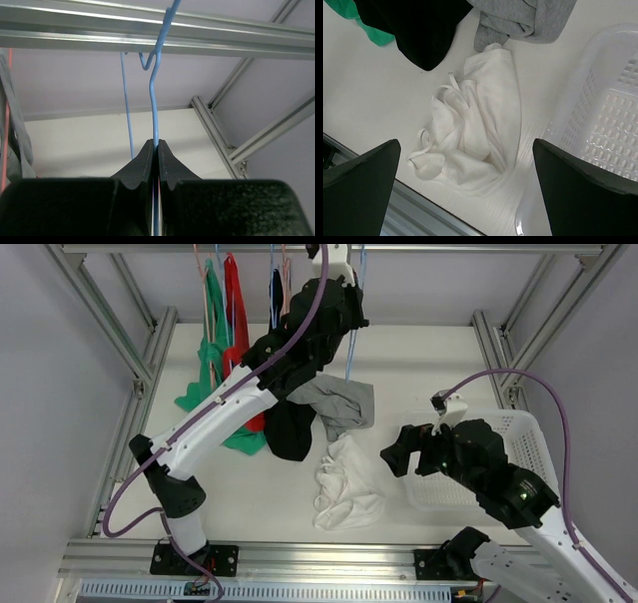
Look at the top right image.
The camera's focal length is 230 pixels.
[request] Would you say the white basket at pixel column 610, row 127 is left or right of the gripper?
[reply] right
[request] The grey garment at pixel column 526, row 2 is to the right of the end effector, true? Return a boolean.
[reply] true
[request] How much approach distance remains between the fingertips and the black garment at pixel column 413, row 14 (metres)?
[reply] 0.296
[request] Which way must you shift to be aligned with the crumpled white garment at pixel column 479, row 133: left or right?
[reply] right
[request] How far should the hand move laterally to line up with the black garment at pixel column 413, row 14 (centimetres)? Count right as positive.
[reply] -8.9
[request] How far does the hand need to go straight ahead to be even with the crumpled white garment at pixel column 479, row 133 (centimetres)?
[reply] 14.0
